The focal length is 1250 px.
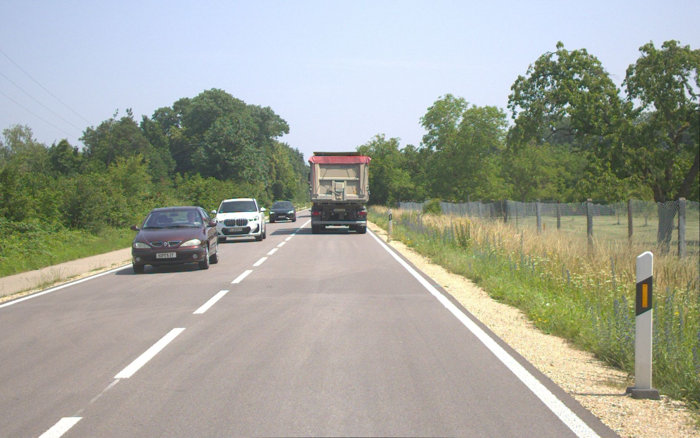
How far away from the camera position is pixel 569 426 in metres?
8.38

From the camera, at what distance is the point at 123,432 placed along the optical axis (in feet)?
26.8

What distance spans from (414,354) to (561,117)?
31.7 metres

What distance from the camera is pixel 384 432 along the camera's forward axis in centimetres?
828

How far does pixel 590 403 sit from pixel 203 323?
6.81 meters

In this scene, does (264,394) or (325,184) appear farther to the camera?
(325,184)

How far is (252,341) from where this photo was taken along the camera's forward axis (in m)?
13.4

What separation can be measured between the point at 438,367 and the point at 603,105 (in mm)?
32133

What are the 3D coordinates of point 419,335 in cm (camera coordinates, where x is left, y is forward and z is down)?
(-80, 1393, 134)

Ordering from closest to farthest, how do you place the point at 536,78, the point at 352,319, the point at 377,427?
1. the point at 377,427
2. the point at 352,319
3. the point at 536,78

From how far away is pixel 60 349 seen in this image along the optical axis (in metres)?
13.1

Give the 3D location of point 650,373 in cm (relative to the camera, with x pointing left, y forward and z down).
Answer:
(-235, 968, 123)

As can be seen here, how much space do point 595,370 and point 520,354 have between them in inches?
33.8

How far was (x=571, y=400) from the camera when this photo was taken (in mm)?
9543

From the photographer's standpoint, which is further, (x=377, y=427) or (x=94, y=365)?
(x=94, y=365)

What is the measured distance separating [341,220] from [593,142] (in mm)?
12159

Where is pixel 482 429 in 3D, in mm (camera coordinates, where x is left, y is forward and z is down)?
(-904, 8364, 1427)

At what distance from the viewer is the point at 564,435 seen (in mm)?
8149

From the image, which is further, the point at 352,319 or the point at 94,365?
the point at 352,319

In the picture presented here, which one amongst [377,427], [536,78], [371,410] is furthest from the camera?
[536,78]

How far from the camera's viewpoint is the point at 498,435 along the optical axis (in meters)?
8.19

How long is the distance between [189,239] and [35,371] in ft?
54.9

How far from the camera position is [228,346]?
12754mm
